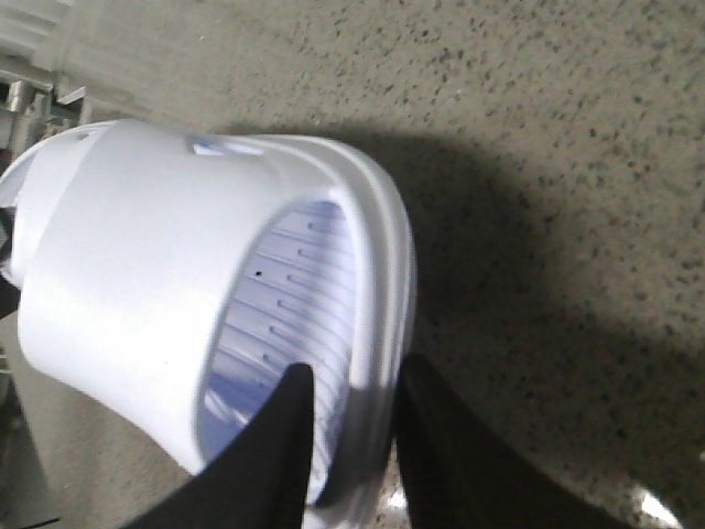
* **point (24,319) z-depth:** 6.5 in
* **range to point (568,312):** 5.7 in
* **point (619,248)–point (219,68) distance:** 12.4 in
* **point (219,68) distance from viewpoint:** 14.8 in
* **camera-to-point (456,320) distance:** 6.8 in
